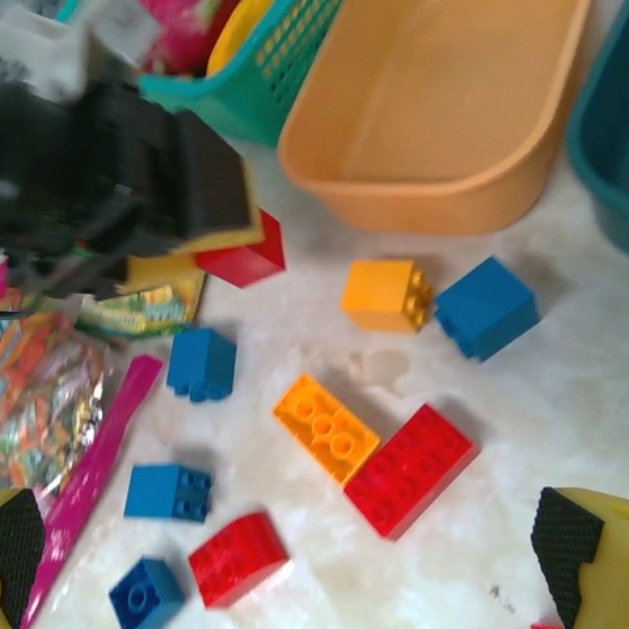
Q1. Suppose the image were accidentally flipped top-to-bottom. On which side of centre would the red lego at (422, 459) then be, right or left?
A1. right

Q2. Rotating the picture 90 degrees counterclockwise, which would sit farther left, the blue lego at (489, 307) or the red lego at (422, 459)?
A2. the blue lego

